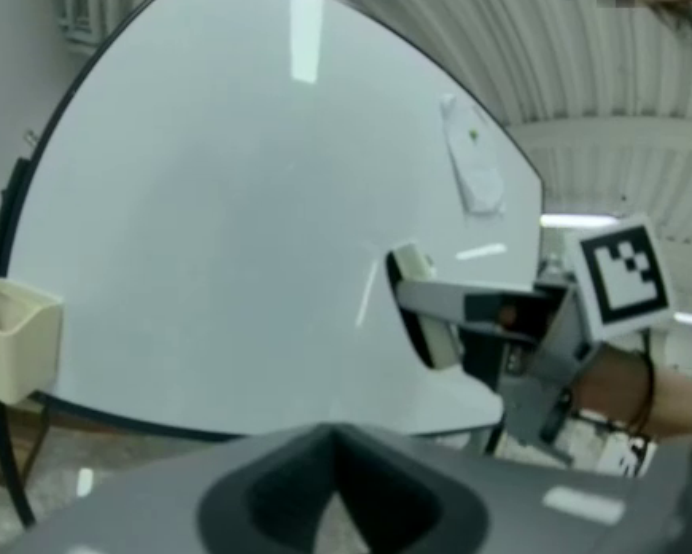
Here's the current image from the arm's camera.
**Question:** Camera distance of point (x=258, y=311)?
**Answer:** 31.4 centimeters

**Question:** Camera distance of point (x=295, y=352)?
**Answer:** 33.7 centimeters

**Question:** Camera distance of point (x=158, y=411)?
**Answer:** 24.8 centimeters

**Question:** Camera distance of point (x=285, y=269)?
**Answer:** 33.1 centimeters

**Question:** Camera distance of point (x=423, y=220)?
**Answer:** 45.1 centimeters

